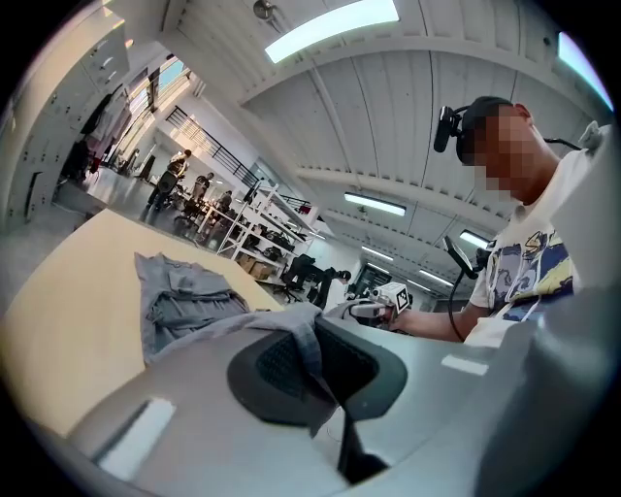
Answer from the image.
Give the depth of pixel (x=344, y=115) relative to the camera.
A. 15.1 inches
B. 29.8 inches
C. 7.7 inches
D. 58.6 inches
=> D
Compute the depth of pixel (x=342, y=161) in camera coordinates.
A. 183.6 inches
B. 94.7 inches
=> B
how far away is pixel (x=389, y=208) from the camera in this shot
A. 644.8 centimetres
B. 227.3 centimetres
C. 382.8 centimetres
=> B
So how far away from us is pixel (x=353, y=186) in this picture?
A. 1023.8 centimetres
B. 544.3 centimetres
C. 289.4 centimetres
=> C
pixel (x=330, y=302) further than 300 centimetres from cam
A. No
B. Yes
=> A
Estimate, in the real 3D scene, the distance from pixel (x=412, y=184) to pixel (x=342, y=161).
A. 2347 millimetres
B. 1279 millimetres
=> B
